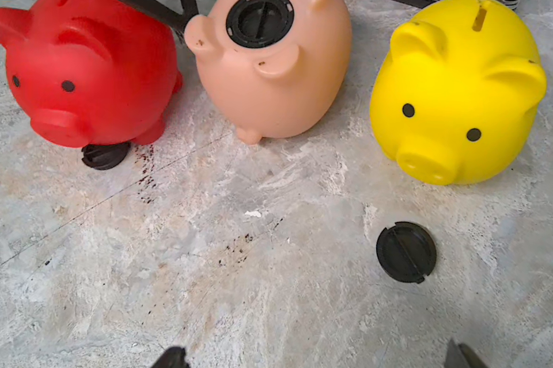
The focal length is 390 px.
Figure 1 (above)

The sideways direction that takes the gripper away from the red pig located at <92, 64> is right.
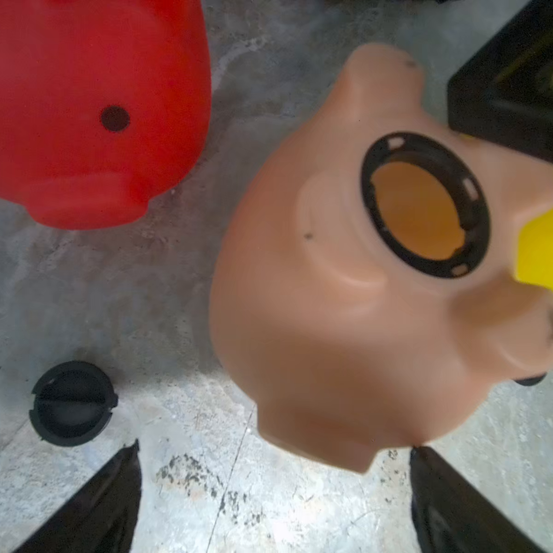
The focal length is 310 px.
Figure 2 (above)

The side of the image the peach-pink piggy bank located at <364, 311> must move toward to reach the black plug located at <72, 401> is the left.
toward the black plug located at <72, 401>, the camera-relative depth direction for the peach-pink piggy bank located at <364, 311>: farther
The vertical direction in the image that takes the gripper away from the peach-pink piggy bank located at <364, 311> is down.
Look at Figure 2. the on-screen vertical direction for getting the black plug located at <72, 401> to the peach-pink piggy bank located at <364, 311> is up
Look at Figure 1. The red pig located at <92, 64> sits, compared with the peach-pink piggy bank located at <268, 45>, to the left in the photo.
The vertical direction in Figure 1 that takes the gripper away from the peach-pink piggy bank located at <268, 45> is down.
